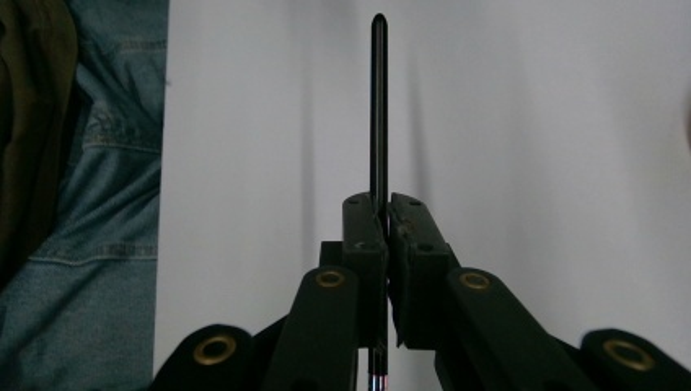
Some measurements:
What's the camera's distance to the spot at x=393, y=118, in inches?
around 7.7 inches
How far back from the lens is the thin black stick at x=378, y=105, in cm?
around 9.7 centimetres
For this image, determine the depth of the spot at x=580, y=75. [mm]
around 203 millimetres
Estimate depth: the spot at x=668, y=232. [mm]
around 179 millimetres
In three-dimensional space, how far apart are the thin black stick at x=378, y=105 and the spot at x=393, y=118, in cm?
around 10.1 centimetres
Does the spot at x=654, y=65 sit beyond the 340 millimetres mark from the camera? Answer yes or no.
no
